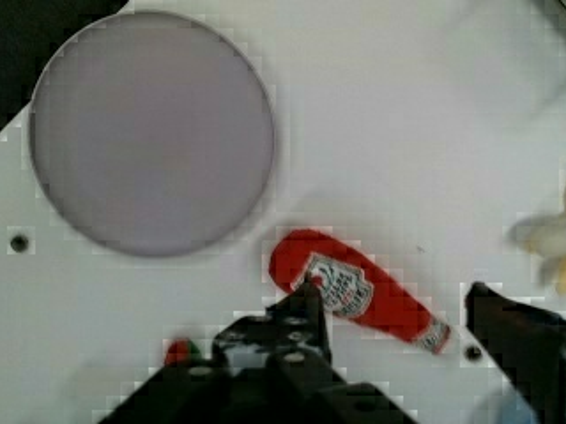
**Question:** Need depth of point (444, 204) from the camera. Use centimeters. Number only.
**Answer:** 56.2

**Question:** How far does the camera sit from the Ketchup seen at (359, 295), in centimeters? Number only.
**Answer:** 53.7

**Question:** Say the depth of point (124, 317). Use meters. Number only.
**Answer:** 0.551

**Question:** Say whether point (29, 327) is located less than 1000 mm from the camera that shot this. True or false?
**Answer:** True.

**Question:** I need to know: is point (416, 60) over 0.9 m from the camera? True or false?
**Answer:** False.

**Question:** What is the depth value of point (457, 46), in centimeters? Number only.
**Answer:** 56.4

